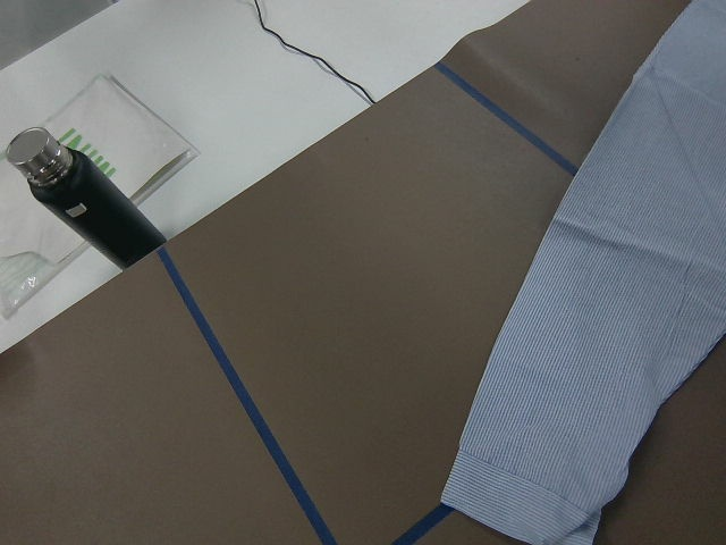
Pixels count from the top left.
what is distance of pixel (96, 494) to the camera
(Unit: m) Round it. 0.48 metres.
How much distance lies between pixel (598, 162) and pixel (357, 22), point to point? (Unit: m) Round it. 0.52 metres.
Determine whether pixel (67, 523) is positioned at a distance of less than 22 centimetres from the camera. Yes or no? No.
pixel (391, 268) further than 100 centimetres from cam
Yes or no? No.
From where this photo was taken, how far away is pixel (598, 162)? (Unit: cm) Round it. 55 centimetres.
